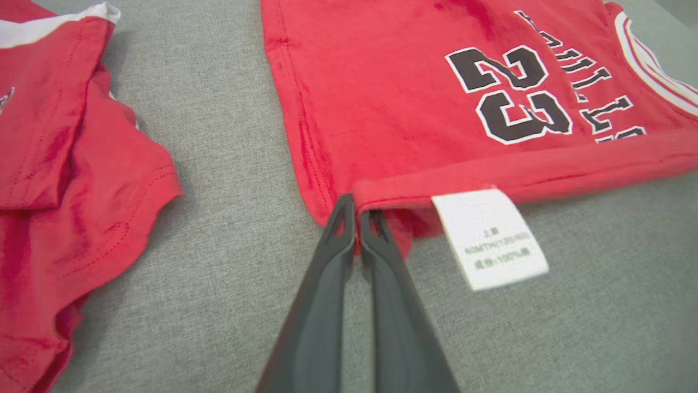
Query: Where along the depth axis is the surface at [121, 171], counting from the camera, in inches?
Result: 5.0 inches
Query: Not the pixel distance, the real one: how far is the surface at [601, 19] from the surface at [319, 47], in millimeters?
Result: 321 millimeters
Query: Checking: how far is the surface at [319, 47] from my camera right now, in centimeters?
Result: 21.2 centimeters
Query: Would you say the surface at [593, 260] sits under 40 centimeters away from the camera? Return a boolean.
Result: true
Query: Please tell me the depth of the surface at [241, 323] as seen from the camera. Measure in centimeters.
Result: 13.1 centimeters
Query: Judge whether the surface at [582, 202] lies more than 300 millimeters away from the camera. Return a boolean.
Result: false
